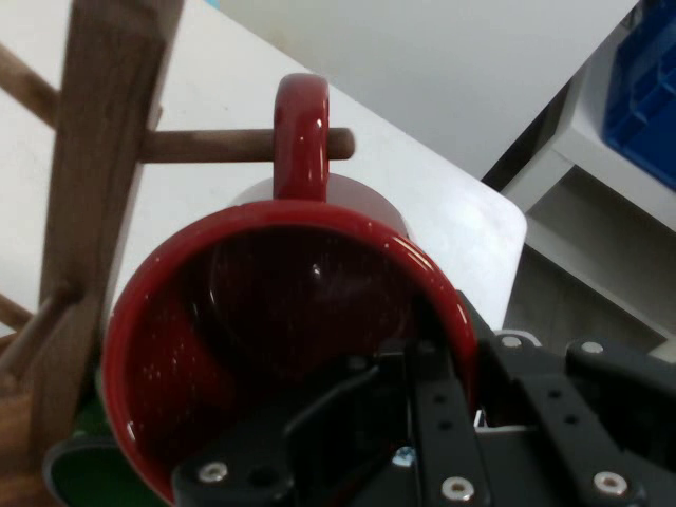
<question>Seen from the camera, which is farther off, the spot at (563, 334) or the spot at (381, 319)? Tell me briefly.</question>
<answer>Probably the spot at (563, 334).</answer>
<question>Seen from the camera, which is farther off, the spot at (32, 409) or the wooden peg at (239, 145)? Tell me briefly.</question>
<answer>Probably the spot at (32, 409).</answer>
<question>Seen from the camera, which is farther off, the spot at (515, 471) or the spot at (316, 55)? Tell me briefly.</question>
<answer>Probably the spot at (316, 55).</answer>
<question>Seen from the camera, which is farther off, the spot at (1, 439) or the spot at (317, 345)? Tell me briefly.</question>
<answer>Probably the spot at (1, 439).</answer>
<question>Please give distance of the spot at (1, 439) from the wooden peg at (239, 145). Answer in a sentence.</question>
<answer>I'd say 27.4 cm.</answer>
